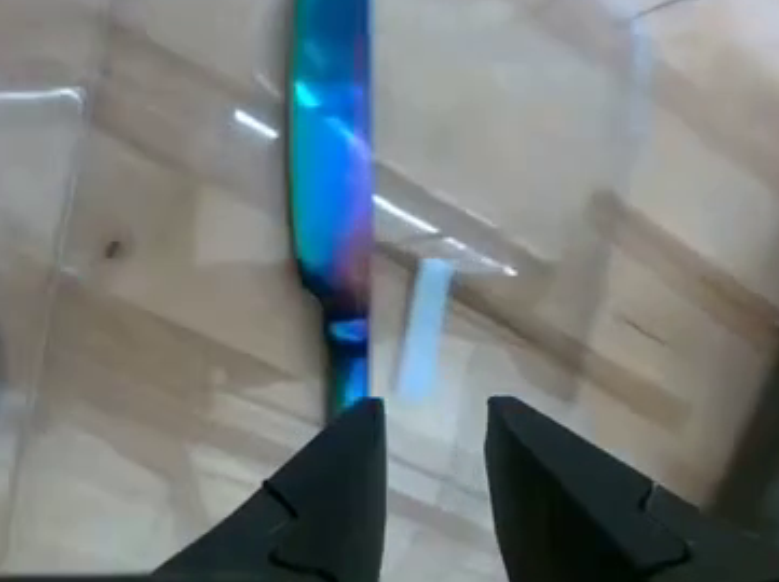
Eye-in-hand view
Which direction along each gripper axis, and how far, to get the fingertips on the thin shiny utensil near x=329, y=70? Shift 2.4 centimetres left, 5.3 centimetres up and 8.9 centimetres forward.
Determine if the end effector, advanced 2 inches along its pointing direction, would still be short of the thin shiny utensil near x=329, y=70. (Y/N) Y
